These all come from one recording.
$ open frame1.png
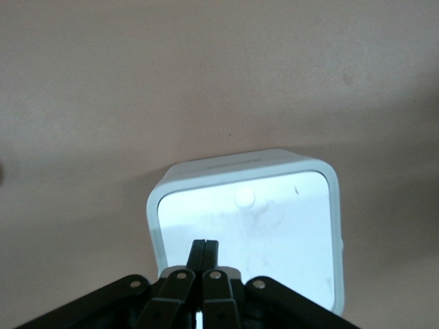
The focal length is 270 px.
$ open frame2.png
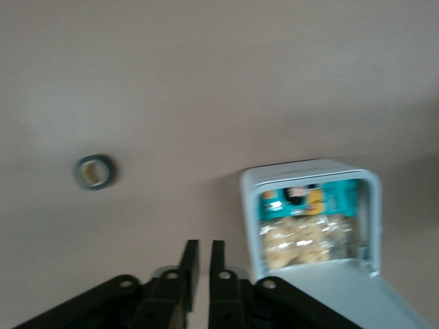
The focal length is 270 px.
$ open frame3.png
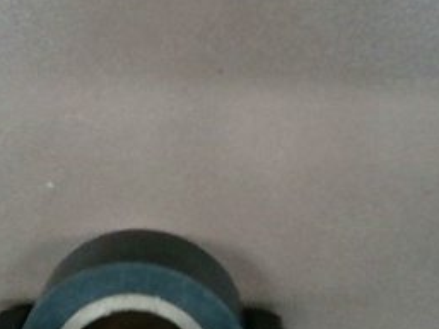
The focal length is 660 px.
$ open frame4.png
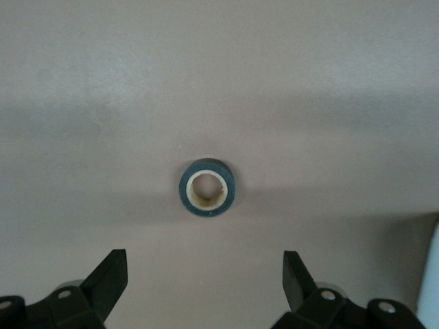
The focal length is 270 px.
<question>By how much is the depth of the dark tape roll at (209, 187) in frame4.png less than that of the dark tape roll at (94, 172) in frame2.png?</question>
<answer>14.8cm.</answer>
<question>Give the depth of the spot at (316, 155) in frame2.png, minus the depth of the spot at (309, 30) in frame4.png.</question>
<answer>18.7cm.</answer>
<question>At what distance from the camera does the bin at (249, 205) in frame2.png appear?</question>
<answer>About 30.0cm.</answer>
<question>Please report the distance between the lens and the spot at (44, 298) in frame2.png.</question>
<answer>About 44.9cm.</answer>
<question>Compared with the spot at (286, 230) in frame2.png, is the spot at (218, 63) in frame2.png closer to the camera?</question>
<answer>No.</answer>
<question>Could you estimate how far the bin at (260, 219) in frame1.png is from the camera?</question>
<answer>About 19.8cm.</answer>
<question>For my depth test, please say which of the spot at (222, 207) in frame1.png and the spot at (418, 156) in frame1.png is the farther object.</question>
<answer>The spot at (418, 156) in frame1.png.</answer>
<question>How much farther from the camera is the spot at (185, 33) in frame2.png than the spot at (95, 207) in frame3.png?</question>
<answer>22.5cm.</answer>
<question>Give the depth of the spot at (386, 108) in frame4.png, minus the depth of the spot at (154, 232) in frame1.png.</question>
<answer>4.0cm.</answer>
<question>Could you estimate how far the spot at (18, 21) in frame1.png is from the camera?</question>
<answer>About 26.8cm.</answer>
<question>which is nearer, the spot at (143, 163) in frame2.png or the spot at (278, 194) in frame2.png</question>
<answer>The spot at (278, 194) in frame2.png.</answer>
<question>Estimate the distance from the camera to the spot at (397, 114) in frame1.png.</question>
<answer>About 31.6cm.</answer>
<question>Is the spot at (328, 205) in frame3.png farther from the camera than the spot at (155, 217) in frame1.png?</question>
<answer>No.</answer>
